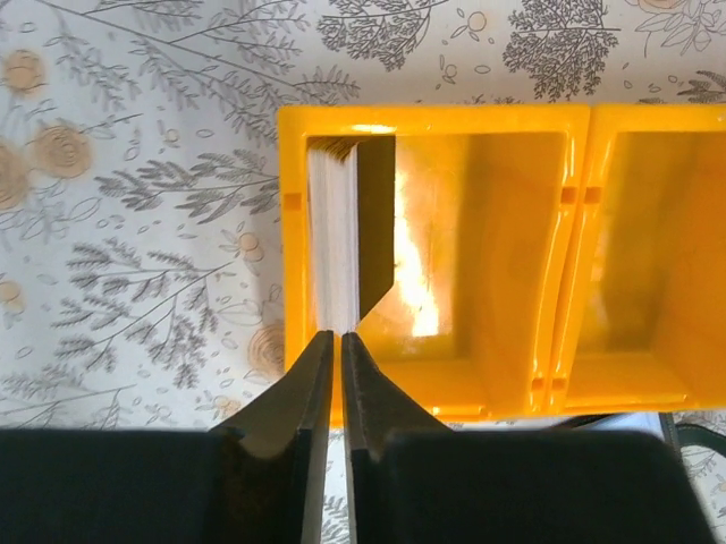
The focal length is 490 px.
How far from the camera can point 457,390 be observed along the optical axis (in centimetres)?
28.5

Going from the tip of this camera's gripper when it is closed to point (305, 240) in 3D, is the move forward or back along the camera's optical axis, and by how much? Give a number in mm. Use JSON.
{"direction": "forward", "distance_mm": 50}

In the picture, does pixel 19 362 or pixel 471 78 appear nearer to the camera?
pixel 471 78

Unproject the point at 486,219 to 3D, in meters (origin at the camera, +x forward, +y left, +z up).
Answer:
(0.273, -0.068, 0.029)

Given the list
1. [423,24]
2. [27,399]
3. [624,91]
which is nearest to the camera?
[423,24]

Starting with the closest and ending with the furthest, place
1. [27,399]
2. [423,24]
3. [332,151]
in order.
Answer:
[332,151] → [423,24] → [27,399]

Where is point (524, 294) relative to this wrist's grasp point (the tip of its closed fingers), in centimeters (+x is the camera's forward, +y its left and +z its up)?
(7.9, -8.2, 1.0)

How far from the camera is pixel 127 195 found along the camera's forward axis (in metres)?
0.26

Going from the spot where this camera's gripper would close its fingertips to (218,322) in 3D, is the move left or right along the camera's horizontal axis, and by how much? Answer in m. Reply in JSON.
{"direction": "left", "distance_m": 0.078}

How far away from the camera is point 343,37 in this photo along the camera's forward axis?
0.24 metres

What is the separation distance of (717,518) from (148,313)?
0.46 m

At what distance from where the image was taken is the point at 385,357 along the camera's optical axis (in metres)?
0.31

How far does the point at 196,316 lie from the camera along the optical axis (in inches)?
11.16

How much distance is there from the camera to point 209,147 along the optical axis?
25.2 centimetres

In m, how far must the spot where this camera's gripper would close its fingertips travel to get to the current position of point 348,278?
0.08

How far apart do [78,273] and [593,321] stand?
310mm

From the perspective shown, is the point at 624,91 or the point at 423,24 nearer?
the point at 423,24

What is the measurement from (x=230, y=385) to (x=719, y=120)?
28.0 centimetres

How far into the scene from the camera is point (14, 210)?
0.25 meters

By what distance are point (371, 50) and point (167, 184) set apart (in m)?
0.13

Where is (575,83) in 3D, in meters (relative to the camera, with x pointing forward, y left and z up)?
(0.262, -0.113, 0.100)

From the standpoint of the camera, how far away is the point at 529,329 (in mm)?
227

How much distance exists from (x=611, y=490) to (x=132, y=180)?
269mm

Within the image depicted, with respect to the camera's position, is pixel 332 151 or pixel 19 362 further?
pixel 19 362

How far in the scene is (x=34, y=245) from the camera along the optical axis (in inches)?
10.19

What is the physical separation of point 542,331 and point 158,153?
20.9 cm

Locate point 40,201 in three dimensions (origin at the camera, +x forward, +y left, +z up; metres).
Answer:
(0.251, 0.172, 0.038)
